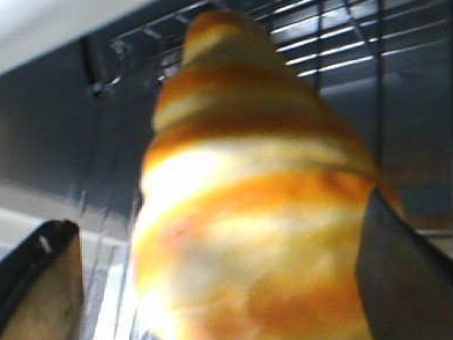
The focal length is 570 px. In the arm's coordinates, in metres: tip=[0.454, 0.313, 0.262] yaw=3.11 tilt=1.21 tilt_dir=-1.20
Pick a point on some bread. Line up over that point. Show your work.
Bread: at (254, 233)
Spot straight below the gripper: (261, 274)
Error right in the picture: about 0.002 m
Error up in the picture: about 0.007 m
Picture right, in the arm's axes = (cos(yaw), sin(yaw)) = (cos(3.11), sin(3.11)) = (-1.000, 0.032)
Picture up, in the arm's axes = (-sin(yaw), cos(yaw)) = (-0.032, -1.000)
Move = error right * picture right + error up * picture up = 0.002 * (-1.000, 0.032) + 0.007 * (-0.032, -1.000) = (-0.002, -0.007) m
Target = tip + move = (0.454, 0.313) + (-0.002, -0.007) = (0.452, 0.306) m
Length of the move = sqrt((-0.002)^2 + (-0.007)^2) = 0.007 m
Already lined up (within 0.02 m)? 0.007 < 0.02, so yes
